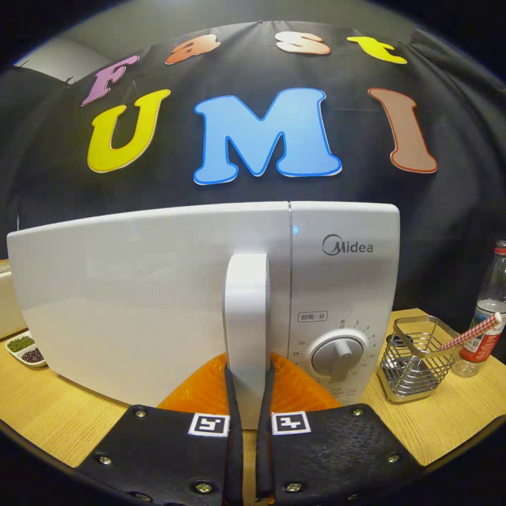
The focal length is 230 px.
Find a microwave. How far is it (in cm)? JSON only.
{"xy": [208, 295], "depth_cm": 13.0}
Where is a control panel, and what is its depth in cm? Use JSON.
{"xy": [345, 309], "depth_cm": 12.8}
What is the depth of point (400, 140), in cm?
36.9
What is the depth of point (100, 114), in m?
0.491
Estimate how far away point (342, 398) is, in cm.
14.4
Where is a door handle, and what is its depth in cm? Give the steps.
Location: (247, 316)
Opposite edges: (225, 340), (266, 341)
Size in the image = √((266 − 225)² + (341 − 340)²) = 41 px
Real size ≈ 2.0 cm
Distance from the camera = focal length × real size / size in the image = 230 × 2.0 / 41 = 11.2 cm
